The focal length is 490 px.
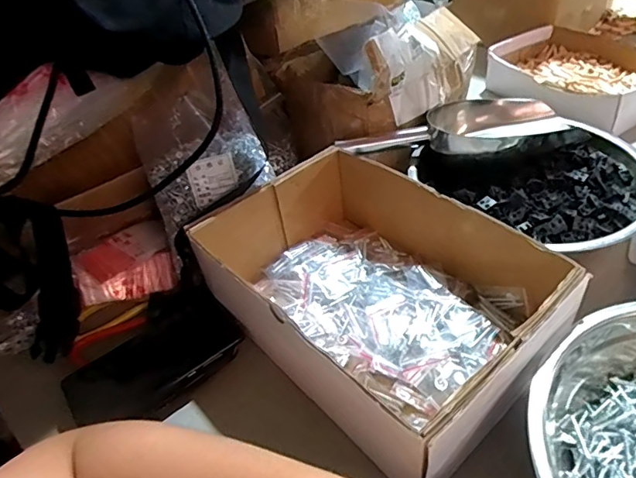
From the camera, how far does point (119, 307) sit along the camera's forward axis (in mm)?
516

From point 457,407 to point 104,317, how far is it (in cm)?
37.3

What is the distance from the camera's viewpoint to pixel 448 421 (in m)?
0.295

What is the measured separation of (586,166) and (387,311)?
0.269 meters

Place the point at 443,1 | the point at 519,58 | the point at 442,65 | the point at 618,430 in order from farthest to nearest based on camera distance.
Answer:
the point at 443,1 > the point at 519,58 > the point at 442,65 > the point at 618,430

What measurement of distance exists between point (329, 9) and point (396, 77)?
0.688 feet

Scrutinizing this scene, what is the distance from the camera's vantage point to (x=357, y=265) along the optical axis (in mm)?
512

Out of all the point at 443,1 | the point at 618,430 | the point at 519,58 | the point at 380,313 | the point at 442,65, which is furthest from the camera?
the point at 443,1

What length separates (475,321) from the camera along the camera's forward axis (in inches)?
16.64

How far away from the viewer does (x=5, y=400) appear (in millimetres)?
498

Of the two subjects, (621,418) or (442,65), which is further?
(442,65)

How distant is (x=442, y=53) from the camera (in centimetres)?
56.2

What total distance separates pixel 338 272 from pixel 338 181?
0.359 feet

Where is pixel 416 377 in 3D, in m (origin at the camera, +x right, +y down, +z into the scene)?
(0.080, 0.111, 0.394)

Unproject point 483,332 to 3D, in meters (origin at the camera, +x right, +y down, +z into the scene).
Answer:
(0.142, 0.079, 0.414)

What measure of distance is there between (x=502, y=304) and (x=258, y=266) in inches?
9.64

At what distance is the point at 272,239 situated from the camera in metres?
0.520

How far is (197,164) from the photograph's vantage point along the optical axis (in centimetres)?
46.5

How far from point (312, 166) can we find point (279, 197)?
0.050 m

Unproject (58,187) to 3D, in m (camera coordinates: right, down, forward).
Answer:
(-0.256, -0.052, 0.491)

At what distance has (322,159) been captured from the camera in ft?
1.721

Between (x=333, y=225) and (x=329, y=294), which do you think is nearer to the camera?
(x=329, y=294)

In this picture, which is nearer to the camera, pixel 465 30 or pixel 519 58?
pixel 465 30
